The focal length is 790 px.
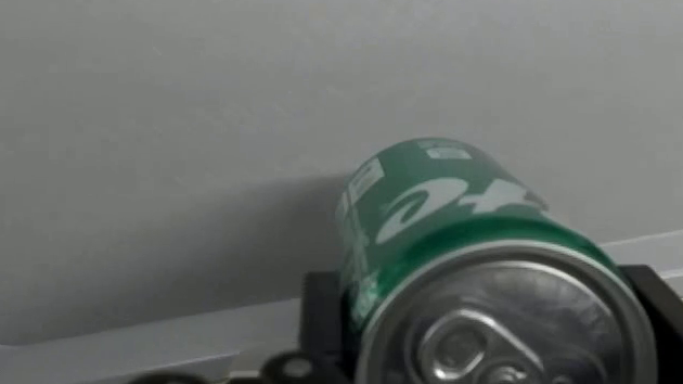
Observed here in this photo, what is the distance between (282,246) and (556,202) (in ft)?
0.339

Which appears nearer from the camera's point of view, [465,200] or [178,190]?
[465,200]

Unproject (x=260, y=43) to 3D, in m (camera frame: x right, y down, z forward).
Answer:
(-0.028, -0.050, 0.273)

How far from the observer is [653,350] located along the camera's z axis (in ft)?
0.465

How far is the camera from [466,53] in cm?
28.0

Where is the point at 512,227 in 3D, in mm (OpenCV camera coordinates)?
(31, 6, 143)

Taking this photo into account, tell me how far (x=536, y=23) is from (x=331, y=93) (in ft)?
0.247

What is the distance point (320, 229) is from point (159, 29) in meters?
0.089

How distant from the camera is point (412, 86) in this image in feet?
0.921

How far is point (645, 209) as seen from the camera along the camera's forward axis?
0.980 ft

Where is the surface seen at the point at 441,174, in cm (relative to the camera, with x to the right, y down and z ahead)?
(2.3, -0.4, 17.9)

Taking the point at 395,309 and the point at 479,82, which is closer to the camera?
the point at 395,309

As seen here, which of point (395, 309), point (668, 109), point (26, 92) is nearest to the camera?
point (395, 309)

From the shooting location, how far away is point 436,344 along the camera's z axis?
14.3cm

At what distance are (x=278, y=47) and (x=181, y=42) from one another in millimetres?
33

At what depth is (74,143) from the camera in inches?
10.84

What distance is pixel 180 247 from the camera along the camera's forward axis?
0.286 meters

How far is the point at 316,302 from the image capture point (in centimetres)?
15.6

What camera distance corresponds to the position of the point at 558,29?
0.921 feet

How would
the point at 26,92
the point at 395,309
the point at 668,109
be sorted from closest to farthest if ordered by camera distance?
1. the point at 395,309
2. the point at 26,92
3. the point at 668,109

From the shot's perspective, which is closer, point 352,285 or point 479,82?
point 352,285

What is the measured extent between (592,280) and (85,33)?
19.5 centimetres

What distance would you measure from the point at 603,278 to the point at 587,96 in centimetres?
16.0
